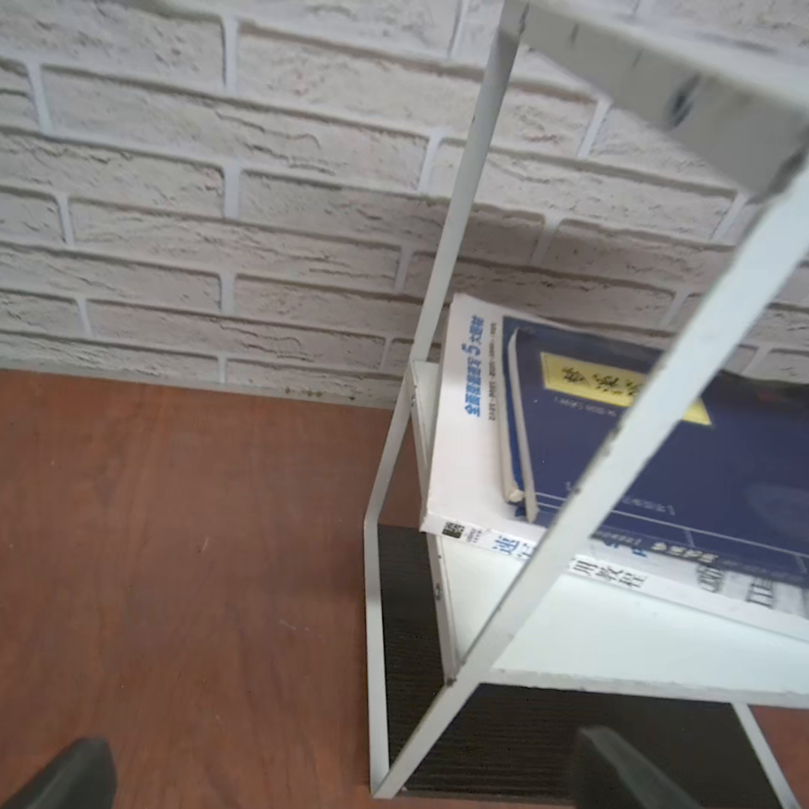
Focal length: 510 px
Operator: If an outpainting tool extended the scene outward past the blue book at pixel (730, 484), away from the white book at pixel (470, 438), which border would grow, left or right?
Robot: Right.
Operator: If a hook dragged the blue book at pixel (730, 484) horizontally until it lined up with the picture's centre, would it move left or right?
Robot: Left.
